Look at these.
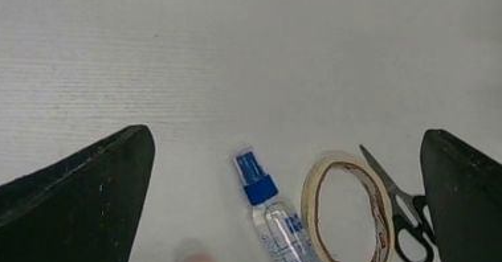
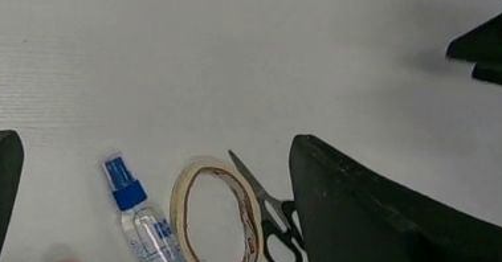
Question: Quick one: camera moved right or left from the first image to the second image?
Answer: Right

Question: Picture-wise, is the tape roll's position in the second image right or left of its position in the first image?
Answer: Left

